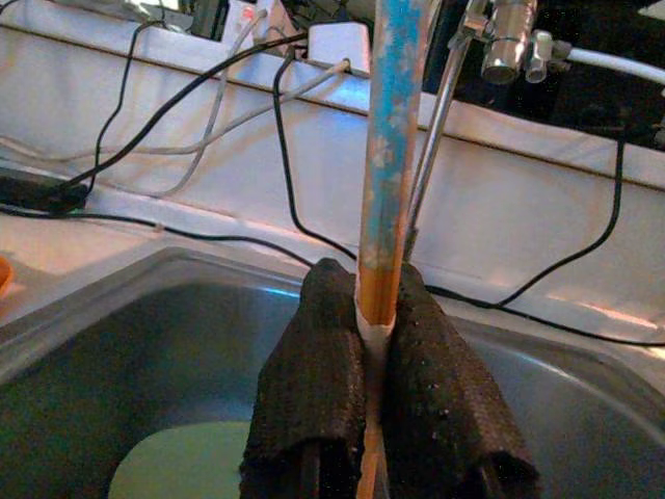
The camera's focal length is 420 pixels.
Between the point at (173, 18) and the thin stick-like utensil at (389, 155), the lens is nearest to the thin stick-like utensil at (389, 155).
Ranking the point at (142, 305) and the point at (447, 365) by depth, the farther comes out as the point at (142, 305).
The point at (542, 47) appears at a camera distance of 24.9 centimetres.
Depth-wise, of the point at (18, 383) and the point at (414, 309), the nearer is the point at (414, 309).
